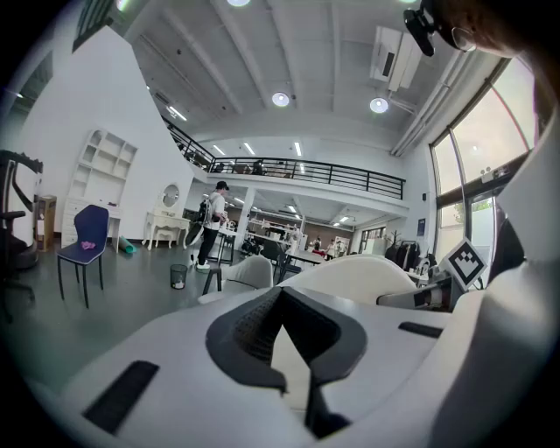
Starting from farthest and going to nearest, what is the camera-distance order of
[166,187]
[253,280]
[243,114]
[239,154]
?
[239,154]
[243,114]
[166,187]
[253,280]

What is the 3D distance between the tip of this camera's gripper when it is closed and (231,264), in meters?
3.20

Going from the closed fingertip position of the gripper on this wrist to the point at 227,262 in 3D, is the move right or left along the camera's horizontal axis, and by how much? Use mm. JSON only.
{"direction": "left", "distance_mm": 1255}

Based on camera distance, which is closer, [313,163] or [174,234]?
[174,234]

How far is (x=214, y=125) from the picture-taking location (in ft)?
18.51

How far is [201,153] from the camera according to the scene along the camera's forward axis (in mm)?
4870

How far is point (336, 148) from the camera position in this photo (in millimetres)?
4307

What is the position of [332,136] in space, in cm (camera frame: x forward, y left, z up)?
(422.9, -192.6, 322.7)

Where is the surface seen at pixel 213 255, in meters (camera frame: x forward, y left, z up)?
(3.166, 1.737, -0.842)

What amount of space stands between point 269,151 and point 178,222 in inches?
244.42

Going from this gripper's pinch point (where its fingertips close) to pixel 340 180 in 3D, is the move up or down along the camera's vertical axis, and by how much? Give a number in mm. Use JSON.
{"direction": "up", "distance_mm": 1457}

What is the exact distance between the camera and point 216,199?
2153 mm

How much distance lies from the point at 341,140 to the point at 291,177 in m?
2.34

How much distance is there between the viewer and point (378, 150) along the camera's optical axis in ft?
12.57

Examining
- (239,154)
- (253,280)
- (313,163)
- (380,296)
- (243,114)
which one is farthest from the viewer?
(239,154)

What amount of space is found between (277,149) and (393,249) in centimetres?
677.3

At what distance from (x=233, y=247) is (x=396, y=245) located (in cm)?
424.4

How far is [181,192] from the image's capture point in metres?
2.98

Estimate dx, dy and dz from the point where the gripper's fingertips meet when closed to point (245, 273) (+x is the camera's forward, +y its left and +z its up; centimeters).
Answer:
(98.9, 31.2, -38.5)

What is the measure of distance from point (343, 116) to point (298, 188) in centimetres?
354.6

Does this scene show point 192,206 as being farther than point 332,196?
Yes

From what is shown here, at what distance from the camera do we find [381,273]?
0.20 metres

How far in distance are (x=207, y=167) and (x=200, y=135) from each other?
255.4 cm

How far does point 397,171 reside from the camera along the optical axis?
3.54m

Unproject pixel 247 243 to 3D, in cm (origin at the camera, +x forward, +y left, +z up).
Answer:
(418.6, 106.8, -65.5)

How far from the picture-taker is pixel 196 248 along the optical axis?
3152mm

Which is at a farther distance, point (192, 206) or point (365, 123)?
point (192, 206)
